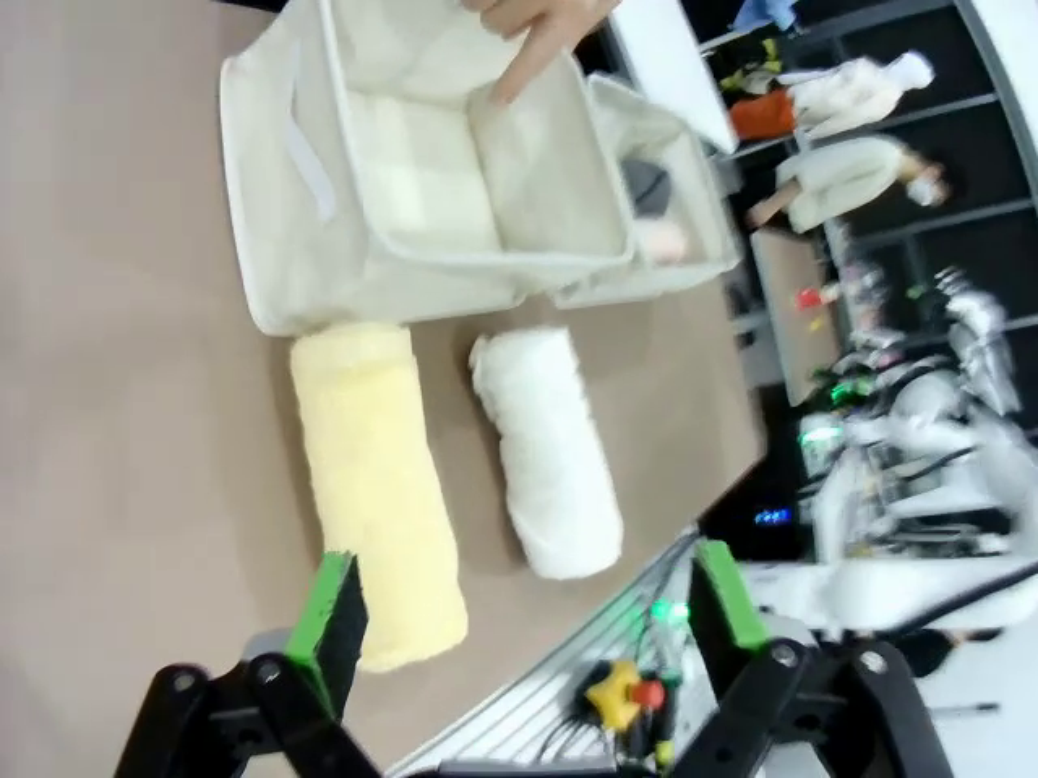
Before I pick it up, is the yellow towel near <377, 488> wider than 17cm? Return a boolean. false
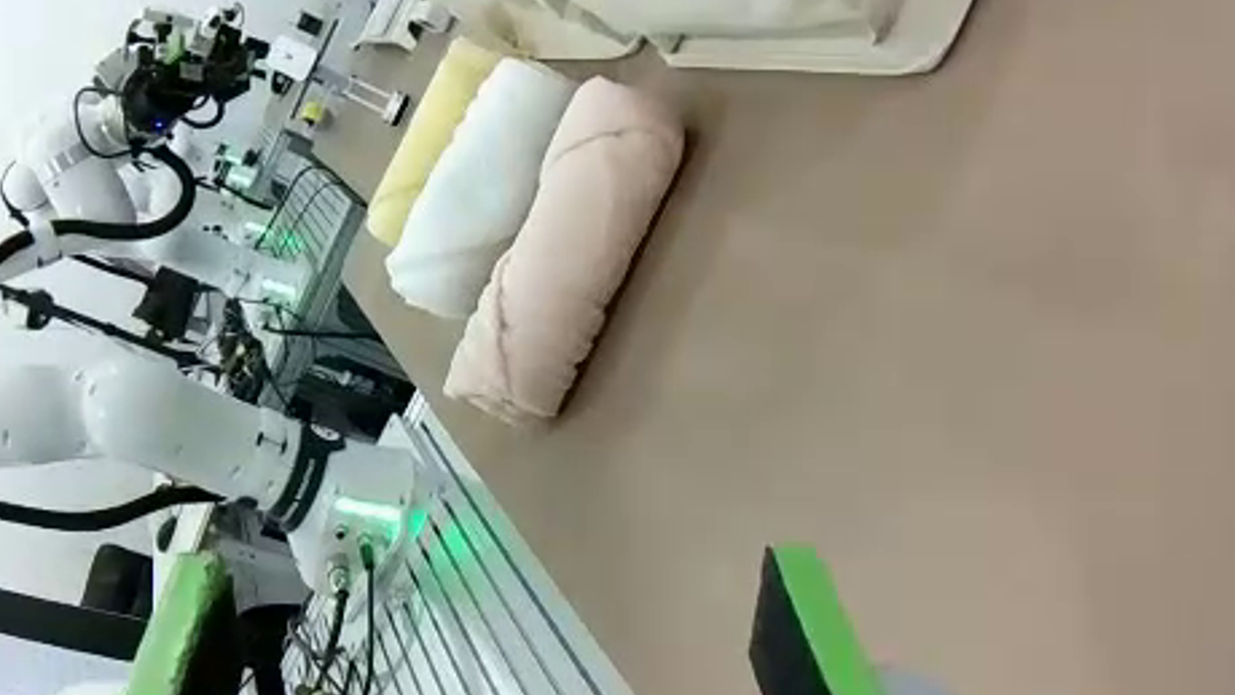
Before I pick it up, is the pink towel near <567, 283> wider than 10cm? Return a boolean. false
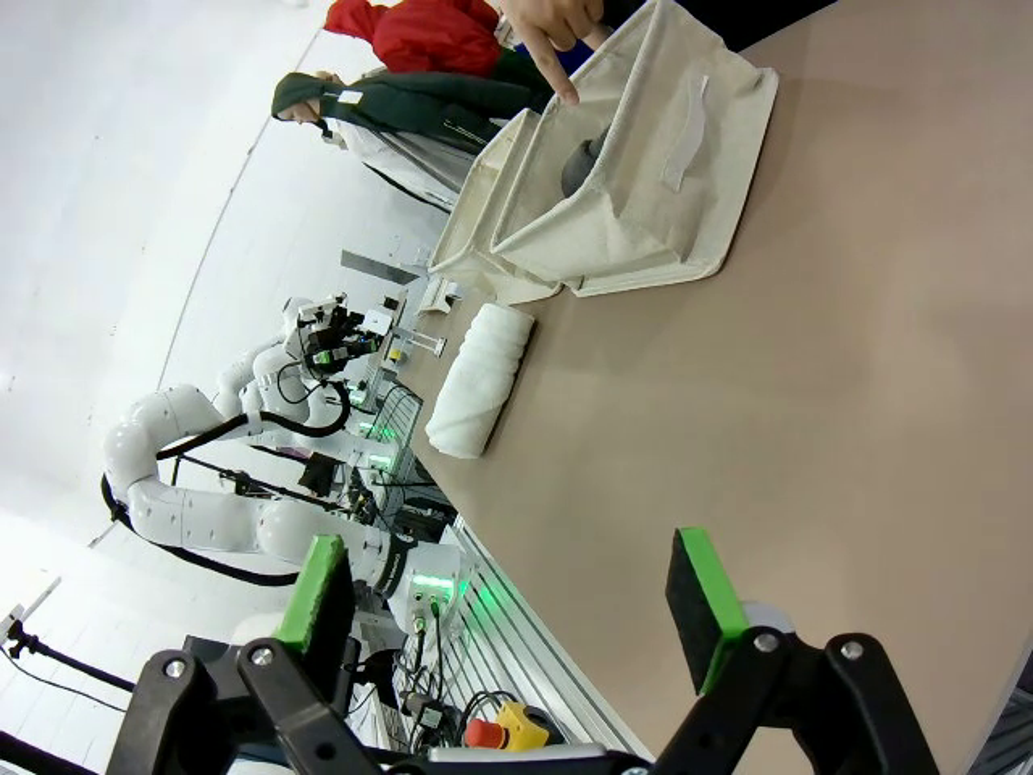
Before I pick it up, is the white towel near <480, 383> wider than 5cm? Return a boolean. true
